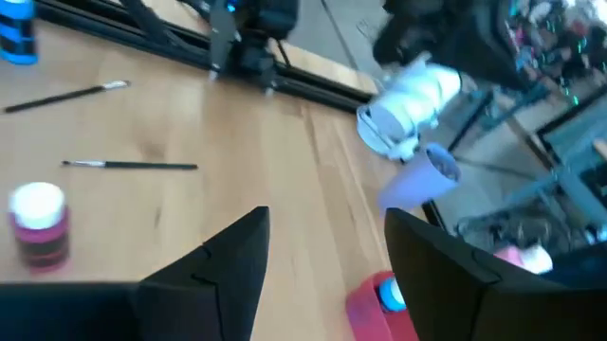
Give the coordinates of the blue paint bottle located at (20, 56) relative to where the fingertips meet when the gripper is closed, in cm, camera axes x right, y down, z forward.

(-33.9, -14.9, 24.8)

